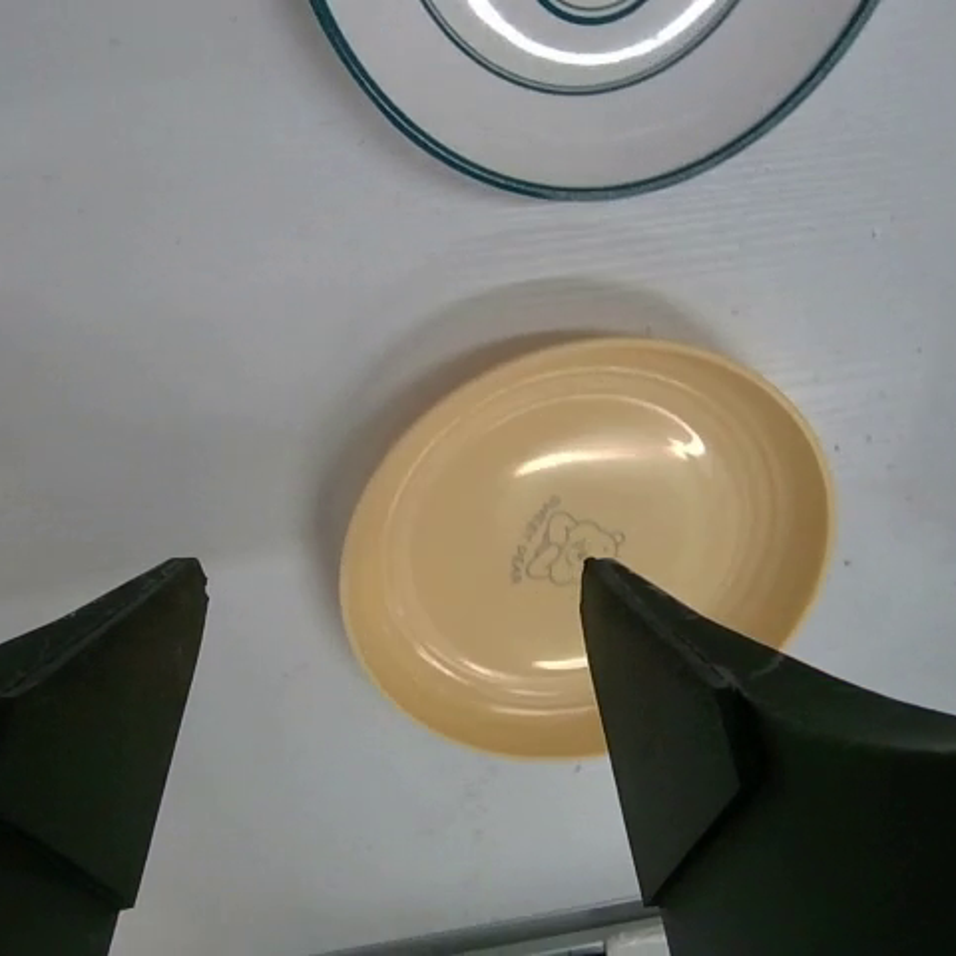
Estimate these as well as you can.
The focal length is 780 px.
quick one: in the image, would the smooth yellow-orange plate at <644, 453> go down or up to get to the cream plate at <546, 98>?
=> Up.
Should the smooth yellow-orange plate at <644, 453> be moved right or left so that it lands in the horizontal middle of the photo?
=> Left.
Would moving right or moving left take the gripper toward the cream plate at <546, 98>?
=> Right.
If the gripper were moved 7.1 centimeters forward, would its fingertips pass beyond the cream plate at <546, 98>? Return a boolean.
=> False
